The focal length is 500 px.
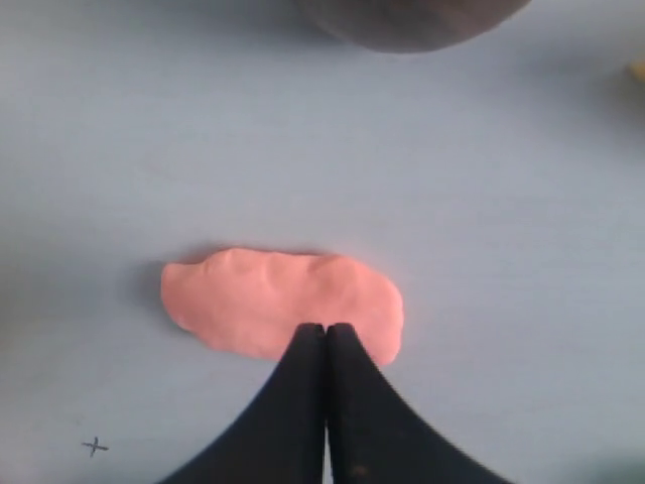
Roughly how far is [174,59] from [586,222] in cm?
13.6

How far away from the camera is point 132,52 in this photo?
158 millimetres

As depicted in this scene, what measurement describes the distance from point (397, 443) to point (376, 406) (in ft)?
0.035

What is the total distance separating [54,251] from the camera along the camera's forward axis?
17.4 cm

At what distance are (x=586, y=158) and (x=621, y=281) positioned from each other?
4.0cm

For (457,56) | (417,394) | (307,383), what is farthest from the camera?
(417,394)

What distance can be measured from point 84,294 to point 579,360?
168mm

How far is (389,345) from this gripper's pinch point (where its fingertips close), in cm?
3.9

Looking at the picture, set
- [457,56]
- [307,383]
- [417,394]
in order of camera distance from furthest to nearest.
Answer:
[417,394]
[457,56]
[307,383]

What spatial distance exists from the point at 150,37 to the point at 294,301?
94mm

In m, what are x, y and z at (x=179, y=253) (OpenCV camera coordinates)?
(-0.048, 0.011, 0.169)

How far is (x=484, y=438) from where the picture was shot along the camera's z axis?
17.1 cm

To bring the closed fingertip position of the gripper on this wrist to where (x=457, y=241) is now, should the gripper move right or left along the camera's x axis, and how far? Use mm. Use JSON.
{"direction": "right", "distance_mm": 42}

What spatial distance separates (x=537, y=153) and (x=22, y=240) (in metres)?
0.173

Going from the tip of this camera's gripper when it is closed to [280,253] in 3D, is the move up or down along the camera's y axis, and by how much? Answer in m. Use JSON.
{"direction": "up", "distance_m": 0.024}

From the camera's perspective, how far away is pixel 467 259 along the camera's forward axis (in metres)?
0.159

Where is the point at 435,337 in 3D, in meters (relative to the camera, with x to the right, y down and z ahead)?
(0.038, 0.038, 0.165)

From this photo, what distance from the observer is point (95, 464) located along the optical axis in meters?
0.191

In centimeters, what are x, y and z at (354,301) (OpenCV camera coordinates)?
(1.0, 2.4, 15.2)

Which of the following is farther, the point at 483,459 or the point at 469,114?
the point at 483,459

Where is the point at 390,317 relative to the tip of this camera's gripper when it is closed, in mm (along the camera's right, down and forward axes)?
(20, -5, 32)

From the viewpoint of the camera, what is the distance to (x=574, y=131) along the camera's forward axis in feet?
0.485

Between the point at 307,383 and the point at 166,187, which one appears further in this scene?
the point at 166,187

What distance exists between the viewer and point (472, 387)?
16.7 centimetres

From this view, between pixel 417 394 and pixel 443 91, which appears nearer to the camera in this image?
pixel 443 91

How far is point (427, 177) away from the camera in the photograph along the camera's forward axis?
15.5 centimetres

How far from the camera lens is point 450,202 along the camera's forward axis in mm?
156
